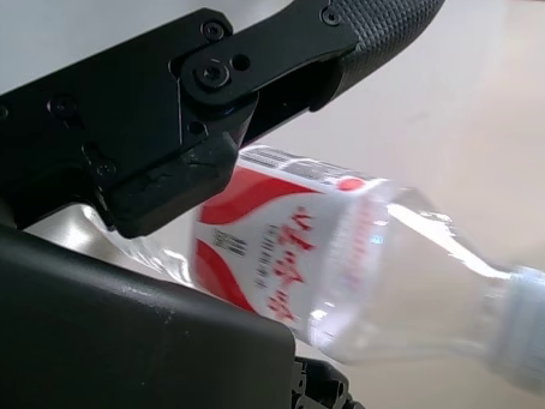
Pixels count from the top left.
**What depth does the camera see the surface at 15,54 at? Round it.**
The camera is 15 cm from the surface at 15,54.

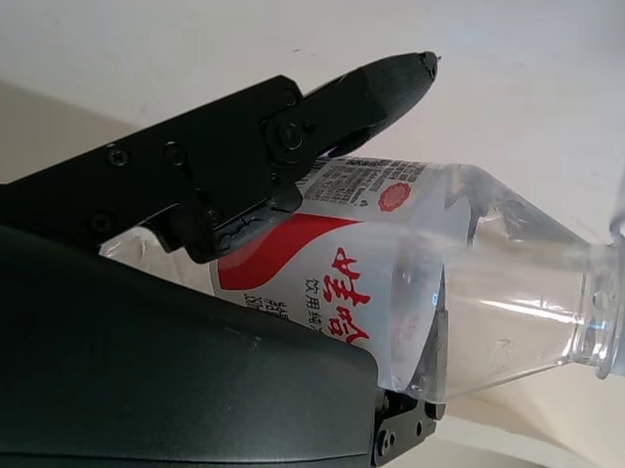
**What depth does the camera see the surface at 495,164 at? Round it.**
The camera is 30 cm from the surface at 495,164.

